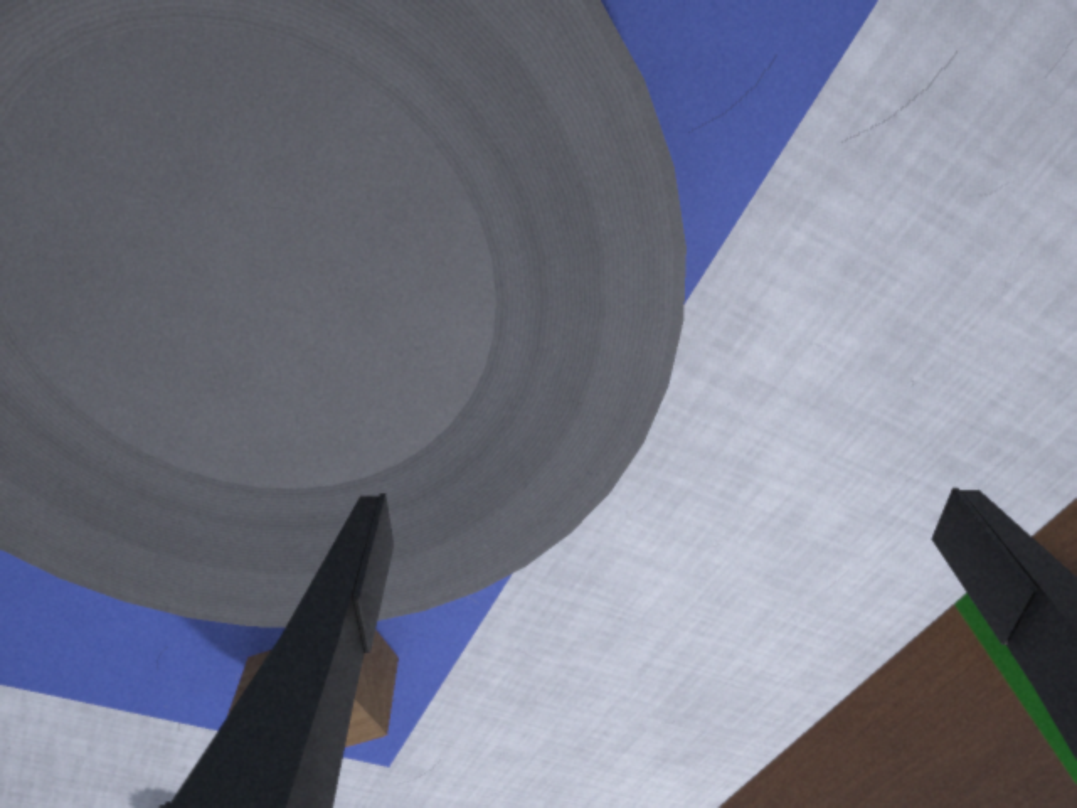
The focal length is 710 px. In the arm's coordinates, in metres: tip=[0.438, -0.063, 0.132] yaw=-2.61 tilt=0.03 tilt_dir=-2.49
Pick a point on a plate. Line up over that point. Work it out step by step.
Plate: at (322, 290)
Where the gripper would land: (603, 295)
Gap right in the image: about -0.082 m
Gap up in the image: about -0.002 m
Image right, in the arm's axes = (cos(yaw), sin(yaw)) = (cos(-2.61), sin(-2.61)) = (-0.862, -0.507)
Image up, in the arm's axes = (-sin(yaw), cos(yaw)) = (0.507, -0.862)
Move = gap right * image right + gap up * image up = -0.082 * (-0.862, -0.507) + (-0.002) * (0.507, -0.862) = (0.070, 0.043) m
Goal = tip + move = (0.438, -0.063) + (0.070, 0.043) = (0.508, -0.020) m
Distance to move = sqrt(0.070^2 + 0.043^2) = 0.082 m
Lined up before moving (within 0.02 m)? 0.082 >= 0.02, so no
